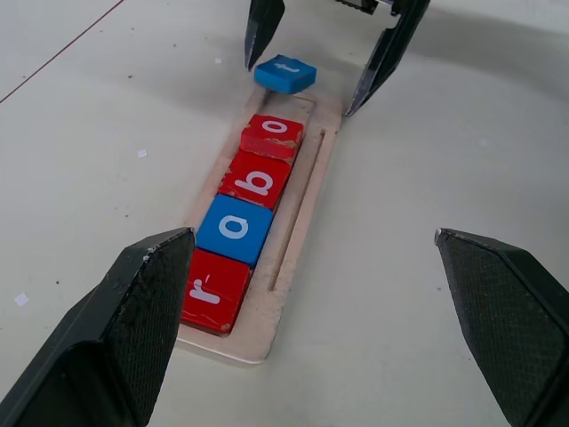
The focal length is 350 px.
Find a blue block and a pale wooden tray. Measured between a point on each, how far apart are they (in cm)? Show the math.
Blue block: at (236, 226), depth ≈ 17.5 cm
Pale wooden tray: at (245, 346), depth ≈ 15.2 cm
Difference across the image ≈ 5.2 cm
Depth difference = 17.5 - 15.2 = 2.3 cm
Distance = sqrt(difference across the image^2 + depth difference^2) = sqrt(5.2^2 + 2.3^2) = 5.7 cm
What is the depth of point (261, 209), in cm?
18.1
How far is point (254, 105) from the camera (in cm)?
22.3
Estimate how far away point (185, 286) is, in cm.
9.5
